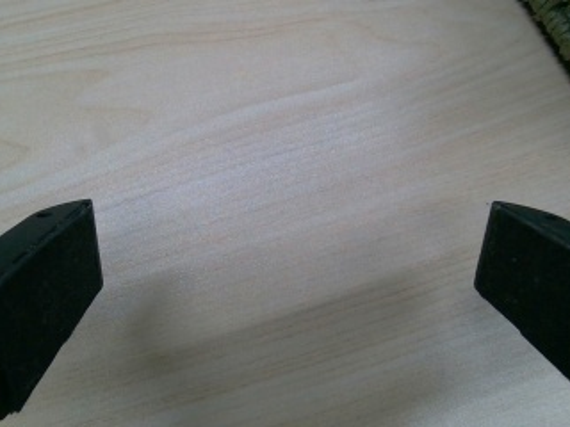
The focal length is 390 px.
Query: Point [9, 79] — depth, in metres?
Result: About 0.13 metres from the camera.
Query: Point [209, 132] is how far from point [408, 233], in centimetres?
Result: Around 7 centimetres.
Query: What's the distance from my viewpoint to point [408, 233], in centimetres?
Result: About 12 centimetres from the camera.
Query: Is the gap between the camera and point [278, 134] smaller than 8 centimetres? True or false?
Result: false
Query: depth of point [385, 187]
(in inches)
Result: About 5 inches from the camera.
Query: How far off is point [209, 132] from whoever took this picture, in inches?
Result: That's 5 inches.
